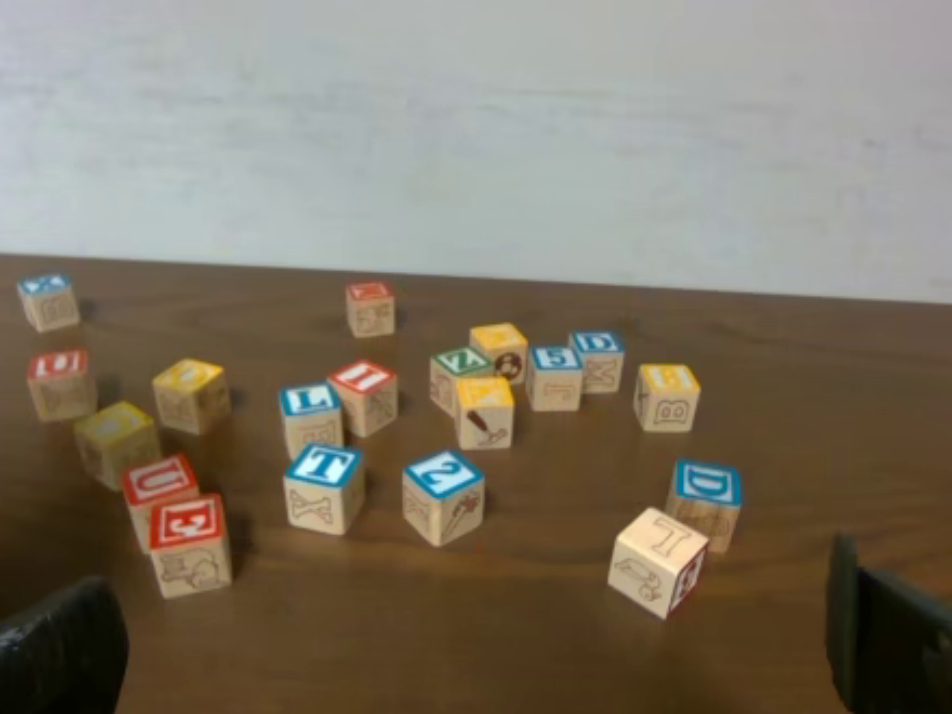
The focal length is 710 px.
If this photo were mirrored by mistake, on which side of the cube at x=325, y=479 would the pale block at x=665, y=386 appear, left or right?
left
Would you be wrong to say the pale block at x=665, y=386 is in neither the centre nor the left of the picture?
no
Would pulling the cube at x=325, y=479 to the left bring it closer to the centre of the photo?
no
